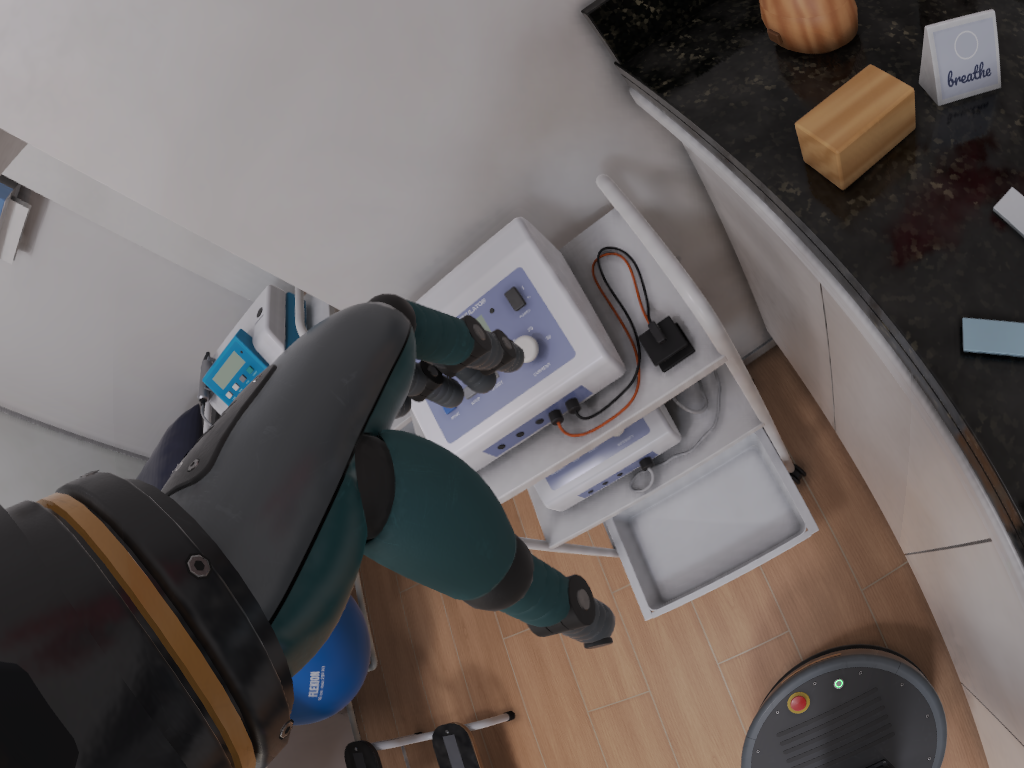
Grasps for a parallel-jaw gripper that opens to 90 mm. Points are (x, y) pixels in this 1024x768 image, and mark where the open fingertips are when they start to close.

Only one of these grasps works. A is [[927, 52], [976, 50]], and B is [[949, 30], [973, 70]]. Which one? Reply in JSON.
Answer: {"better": "B", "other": "too_narrow"}

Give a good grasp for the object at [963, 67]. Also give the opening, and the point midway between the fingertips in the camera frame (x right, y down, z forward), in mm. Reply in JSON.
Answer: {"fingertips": [[918, 53], [1001, 42]], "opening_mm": 90, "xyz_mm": [375, -281, 236]}

